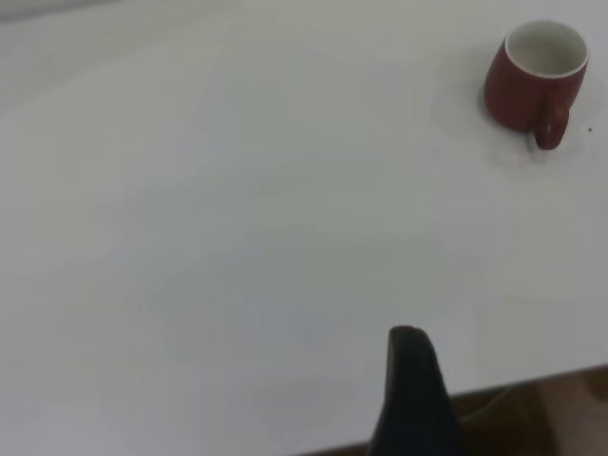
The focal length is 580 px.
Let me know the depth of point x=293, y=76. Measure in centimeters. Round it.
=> The depth is 63 centimetres.
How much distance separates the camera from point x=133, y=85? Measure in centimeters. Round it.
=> Looks like 64 centimetres.
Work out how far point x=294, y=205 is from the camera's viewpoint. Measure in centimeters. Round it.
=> That's 57 centimetres.
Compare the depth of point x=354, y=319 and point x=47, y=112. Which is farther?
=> The more distant is point x=47, y=112.
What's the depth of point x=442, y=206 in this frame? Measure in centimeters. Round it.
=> That's 55 centimetres.
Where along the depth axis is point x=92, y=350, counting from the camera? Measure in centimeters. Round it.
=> 52 centimetres or so.
